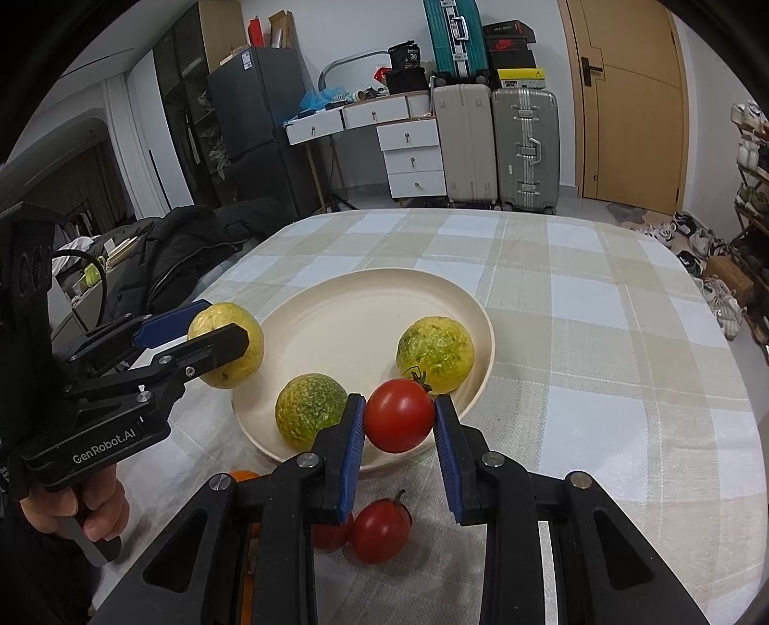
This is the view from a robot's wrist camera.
(1) Does the red tomato fit in 5 centimetres of space side to side?
A) Yes
B) No
Solution: A)
(2) Please tell me the depth of the dark jacket as seen from the camera.
A) 53 centimetres
B) 28 centimetres
C) 185 centimetres
D) 99 centimetres
Solution: A)
(3) Need depth of the checked tablecloth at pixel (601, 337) from the camera.
A) 10 centimetres
B) 18 centimetres
Solution: B)
